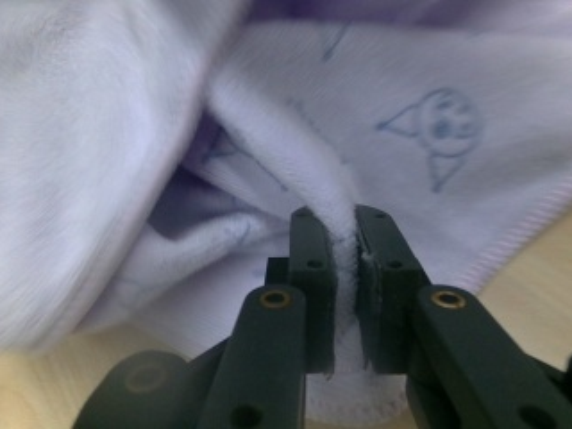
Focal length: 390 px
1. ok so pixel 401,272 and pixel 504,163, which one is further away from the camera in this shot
Pixel 504,163 is deeper.
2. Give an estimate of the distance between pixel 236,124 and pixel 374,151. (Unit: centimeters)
Roughly 4.8cm in a straight line.
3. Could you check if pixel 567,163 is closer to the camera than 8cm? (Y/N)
N
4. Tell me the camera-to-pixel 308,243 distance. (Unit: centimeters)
Approximately 8.8cm.
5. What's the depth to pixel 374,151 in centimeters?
That's 13.5cm.
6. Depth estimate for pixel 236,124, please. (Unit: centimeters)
I'd estimate 12.7cm.
